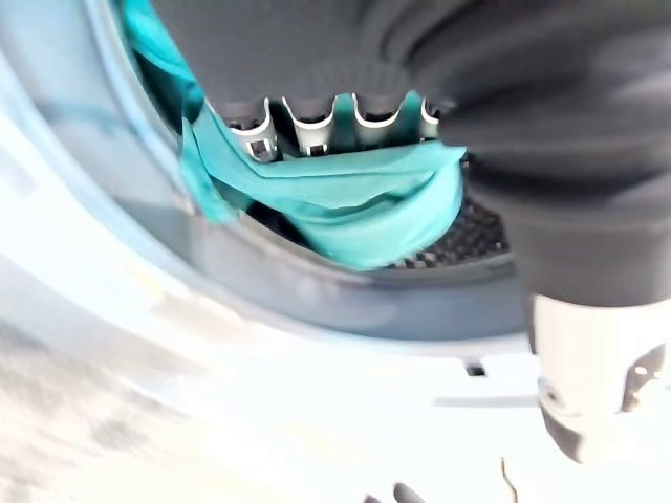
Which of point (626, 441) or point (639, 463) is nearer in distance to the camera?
point (626, 441)

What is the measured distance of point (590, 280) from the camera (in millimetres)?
61

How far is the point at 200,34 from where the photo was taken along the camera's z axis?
0.057 meters

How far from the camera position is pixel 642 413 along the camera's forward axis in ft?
0.233

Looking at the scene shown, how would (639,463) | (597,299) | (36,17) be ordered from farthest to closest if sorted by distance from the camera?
(639,463)
(36,17)
(597,299)

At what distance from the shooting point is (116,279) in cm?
15.0

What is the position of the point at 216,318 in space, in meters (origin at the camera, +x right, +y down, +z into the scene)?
(-0.062, 0.023, 0.160)

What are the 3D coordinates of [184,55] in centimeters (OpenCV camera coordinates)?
(-3.1, -4.2, 6.3)

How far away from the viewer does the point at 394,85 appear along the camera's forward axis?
68 millimetres

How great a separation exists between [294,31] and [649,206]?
0.207ft

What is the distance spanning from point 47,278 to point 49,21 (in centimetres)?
11.4

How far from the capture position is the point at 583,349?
0.072m

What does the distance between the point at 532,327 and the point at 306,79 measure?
0.259ft

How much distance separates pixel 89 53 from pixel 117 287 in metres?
0.098

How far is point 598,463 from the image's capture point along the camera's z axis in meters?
0.083

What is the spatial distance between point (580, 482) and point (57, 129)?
1.227 ft

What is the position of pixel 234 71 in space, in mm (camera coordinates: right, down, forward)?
(-22, -41, 68)

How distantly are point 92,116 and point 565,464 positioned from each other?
33.9 cm

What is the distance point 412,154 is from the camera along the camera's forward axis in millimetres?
118

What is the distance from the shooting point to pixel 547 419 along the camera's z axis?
92mm

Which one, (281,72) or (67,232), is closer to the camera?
(281,72)

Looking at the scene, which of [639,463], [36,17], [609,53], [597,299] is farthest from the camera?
[639,463]
